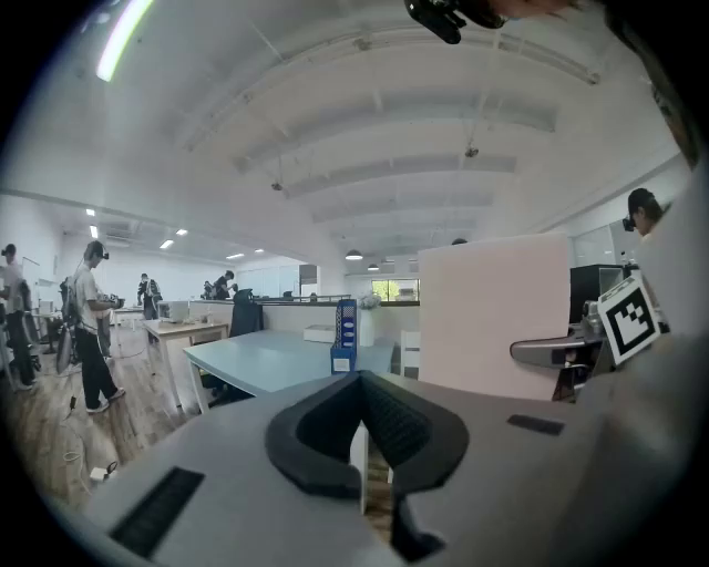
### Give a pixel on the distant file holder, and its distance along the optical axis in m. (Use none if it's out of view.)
x=346, y=331, 0.86 m

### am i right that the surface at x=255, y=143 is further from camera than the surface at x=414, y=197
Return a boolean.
False

